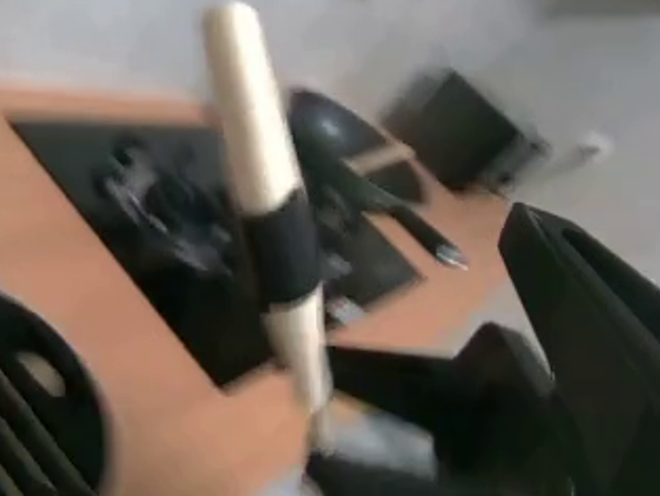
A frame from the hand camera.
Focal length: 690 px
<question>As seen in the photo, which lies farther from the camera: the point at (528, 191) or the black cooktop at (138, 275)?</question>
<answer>Looks like the point at (528, 191).</answer>
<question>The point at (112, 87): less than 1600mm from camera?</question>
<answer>Yes</answer>
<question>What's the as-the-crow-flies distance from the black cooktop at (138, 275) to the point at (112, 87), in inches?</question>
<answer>I get 15.4in.</answer>
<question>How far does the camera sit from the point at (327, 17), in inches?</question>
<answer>Somewhere near 47.1in.</answer>
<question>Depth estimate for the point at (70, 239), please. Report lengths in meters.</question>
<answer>Around 0.700m.</answer>
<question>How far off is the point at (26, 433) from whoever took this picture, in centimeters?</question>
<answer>Maybe 25.4cm.</answer>
